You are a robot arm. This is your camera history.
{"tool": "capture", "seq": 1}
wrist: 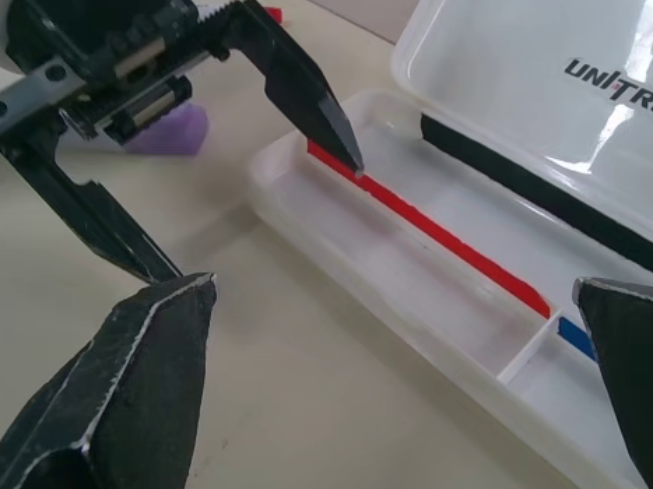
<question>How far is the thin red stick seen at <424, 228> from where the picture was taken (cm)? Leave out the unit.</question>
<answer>21.8</answer>
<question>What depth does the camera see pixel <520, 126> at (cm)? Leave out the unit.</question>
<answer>22.3</answer>
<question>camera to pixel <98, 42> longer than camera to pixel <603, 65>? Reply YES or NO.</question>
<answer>NO.</answer>
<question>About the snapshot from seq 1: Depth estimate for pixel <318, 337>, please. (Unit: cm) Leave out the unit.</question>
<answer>19.5</answer>
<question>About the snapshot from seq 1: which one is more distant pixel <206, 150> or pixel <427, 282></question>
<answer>pixel <206, 150></answer>
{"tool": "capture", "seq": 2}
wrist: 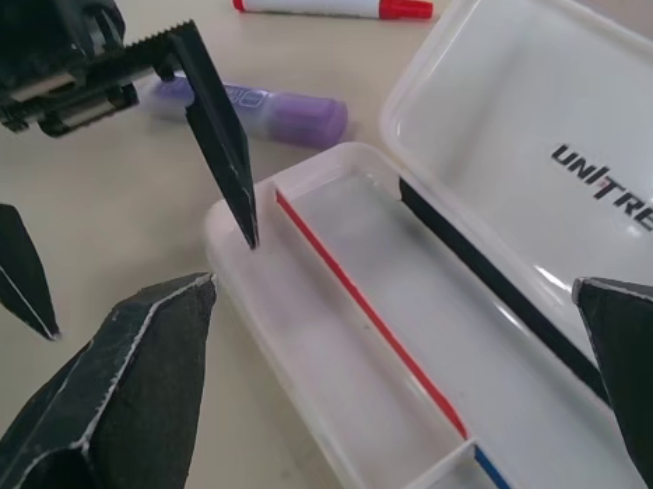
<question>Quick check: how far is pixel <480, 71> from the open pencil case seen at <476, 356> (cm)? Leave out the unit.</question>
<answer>11.4</answer>
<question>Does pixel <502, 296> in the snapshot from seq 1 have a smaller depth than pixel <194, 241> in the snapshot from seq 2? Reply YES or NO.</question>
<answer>YES.</answer>
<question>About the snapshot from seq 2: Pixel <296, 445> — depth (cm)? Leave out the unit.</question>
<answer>18.8</answer>
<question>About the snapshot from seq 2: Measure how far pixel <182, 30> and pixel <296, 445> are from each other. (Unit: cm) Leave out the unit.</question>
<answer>14.4</answer>
